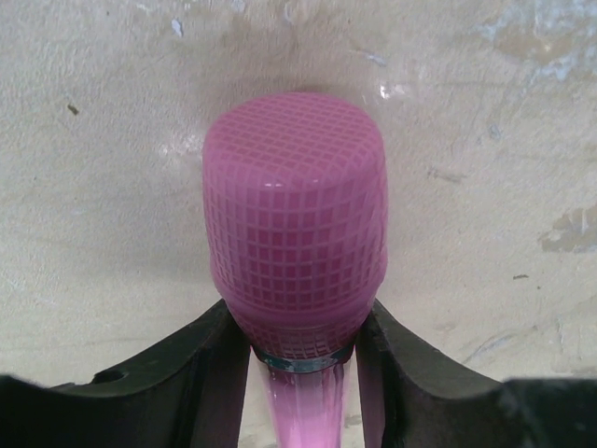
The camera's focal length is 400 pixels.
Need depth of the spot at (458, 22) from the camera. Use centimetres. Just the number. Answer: 9.9
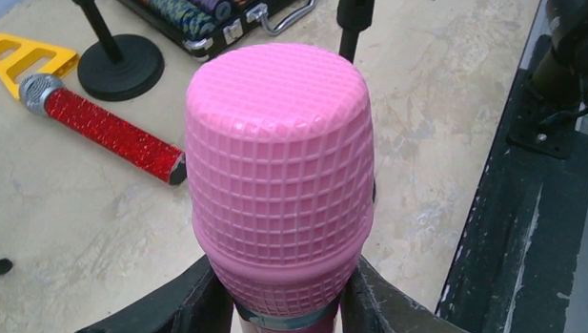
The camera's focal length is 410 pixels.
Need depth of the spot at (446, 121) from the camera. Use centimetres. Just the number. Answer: 50.1
